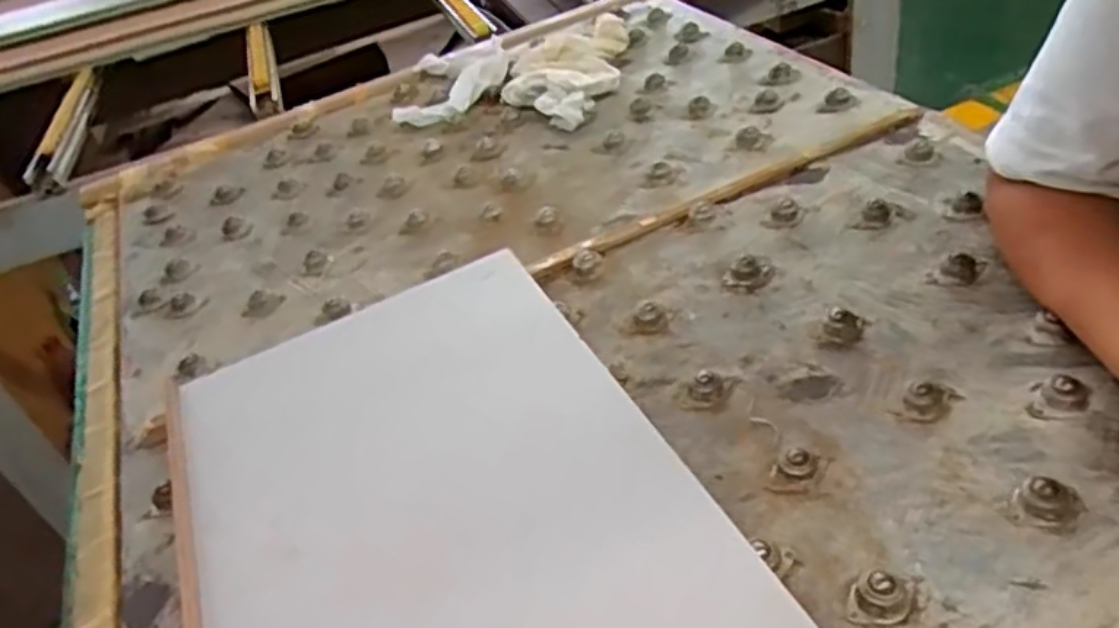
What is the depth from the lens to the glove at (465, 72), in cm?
111.7
